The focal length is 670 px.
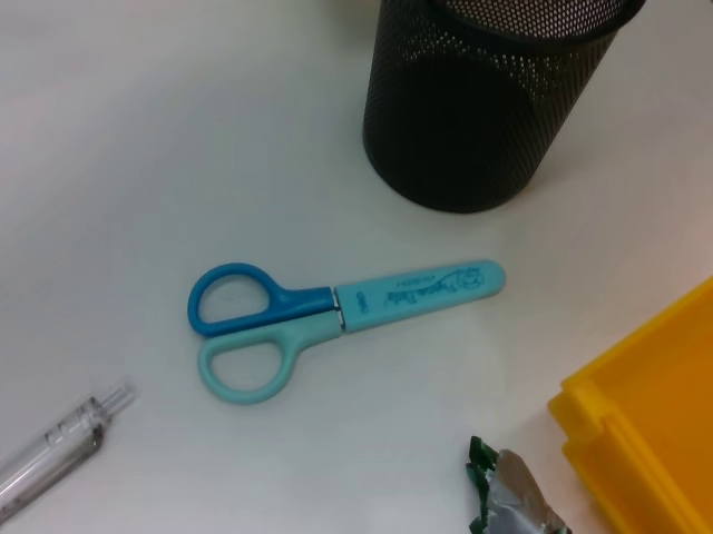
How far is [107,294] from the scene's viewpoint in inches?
10.13

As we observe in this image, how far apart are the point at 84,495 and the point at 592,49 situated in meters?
0.216

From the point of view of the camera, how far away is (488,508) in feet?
0.729

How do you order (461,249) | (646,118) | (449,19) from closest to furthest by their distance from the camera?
(449,19)
(461,249)
(646,118)

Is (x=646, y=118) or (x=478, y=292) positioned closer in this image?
(x=478, y=292)

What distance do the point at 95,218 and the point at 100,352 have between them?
5.6 cm

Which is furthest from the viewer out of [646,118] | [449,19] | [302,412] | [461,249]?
[646,118]

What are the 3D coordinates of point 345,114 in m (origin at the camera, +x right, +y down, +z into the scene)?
(-0.008, -0.070, 0.303)

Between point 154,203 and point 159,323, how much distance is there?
0.172ft

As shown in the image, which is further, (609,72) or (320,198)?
(609,72)

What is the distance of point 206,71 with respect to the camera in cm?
30.6

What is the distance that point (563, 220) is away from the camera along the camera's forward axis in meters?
0.289

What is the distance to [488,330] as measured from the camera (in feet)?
0.869

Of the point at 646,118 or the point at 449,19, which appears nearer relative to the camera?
the point at 449,19

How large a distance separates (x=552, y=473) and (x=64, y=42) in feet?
0.900

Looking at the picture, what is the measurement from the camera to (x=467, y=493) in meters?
0.238

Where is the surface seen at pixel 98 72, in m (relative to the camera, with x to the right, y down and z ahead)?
(-0.117, -0.087, 0.300)

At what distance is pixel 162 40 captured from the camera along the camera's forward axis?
31.1cm

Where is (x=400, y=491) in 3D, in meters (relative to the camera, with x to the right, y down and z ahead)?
(0.013, 0.078, 0.236)

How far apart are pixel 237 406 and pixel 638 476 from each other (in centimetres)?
13.4

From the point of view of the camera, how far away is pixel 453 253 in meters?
0.278

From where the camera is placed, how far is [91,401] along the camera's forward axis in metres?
0.234
